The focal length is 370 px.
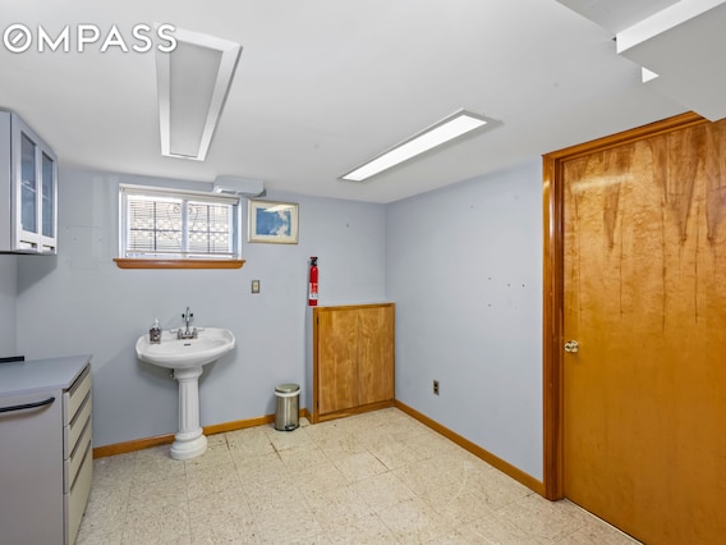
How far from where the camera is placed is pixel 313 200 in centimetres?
370

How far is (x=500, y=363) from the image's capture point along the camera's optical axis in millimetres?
2762

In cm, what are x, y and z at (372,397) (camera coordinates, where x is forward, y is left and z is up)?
(383, -10, -128)

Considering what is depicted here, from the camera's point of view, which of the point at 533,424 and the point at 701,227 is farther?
the point at 533,424

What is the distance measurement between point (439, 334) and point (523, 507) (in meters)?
1.41

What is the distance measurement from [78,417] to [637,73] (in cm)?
309

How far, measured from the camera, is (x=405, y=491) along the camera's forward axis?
8.11 ft

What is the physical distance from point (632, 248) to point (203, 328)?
311cm

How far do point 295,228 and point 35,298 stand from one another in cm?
206

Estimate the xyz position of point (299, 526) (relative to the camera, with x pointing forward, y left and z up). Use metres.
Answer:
(2.14, 0.36, -1.46)

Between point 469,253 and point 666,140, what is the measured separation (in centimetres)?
141

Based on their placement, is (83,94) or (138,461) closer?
(83,94)

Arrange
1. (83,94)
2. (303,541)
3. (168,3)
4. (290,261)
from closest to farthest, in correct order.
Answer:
(168,3)
(83,94)
(303,541)
(290,261)

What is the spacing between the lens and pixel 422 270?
3.57m

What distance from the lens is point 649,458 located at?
6.57 feet

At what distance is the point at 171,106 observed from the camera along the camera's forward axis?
169 centimetres

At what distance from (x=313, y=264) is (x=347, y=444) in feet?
5.38

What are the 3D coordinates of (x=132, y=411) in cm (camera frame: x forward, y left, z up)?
(297, 186, -111)

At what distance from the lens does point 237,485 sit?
2.51 m

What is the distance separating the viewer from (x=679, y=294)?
1.89 metres

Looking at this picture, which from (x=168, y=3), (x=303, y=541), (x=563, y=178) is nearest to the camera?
(x=168, y=3)

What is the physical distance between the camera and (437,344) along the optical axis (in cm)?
339

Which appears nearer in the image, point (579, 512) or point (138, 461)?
point (579, 512)
